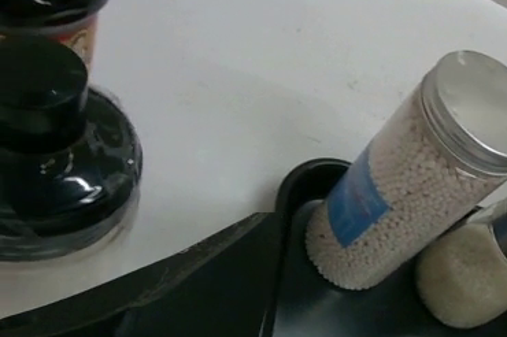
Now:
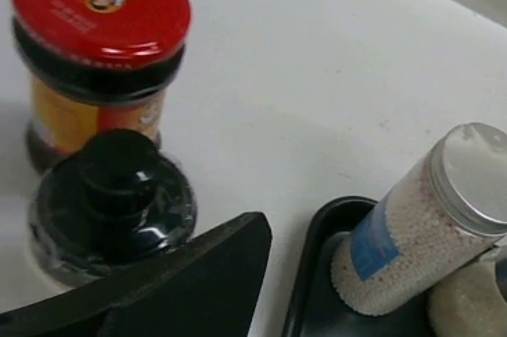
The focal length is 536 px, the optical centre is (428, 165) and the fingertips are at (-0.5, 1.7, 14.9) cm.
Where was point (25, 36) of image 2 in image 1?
out of view
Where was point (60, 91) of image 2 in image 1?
out of view
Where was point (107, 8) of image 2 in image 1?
out of view
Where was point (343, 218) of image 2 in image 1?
[314, 186]
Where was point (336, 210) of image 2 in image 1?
[307, 174]
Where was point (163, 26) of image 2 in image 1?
out of view
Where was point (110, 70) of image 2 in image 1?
out of view
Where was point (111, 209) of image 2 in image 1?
[24, 144]
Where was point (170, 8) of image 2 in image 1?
out of view
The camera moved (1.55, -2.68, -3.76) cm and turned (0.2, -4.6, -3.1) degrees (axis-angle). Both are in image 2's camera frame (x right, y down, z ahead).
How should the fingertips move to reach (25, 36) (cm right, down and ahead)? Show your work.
Same point in image 1: out of view, so can't triangulate
Estimated depth ≈ 20.8 cm
Right of the camera ≈ -15.9 cm
Down from the camera ≈ -5.1 cm
Offset = (right, down, depth) - fingertips = (-15.9, -5.1, 20.8) - (-0.5, 1.7, 14.9) = (-15.4, -6.8, 5.9) cm
Would closing now pinch that exact spot? no
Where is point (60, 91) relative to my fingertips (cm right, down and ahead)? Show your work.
Same point in image 1: out of view, so can't triangulate
Estimated depth ≈ 22.4 cm
Right of the camera ≈ -15.6 cm
Down from the camera ≈ -3.1 cm
Offset = (right, down, depth) - fingertips = (-15.6, -3.1, 22.4) - (-0.5, 1.7, 14.9) = (-15.1, -4.8, 7.5) cm
Would closing now pinch that exact spot? no
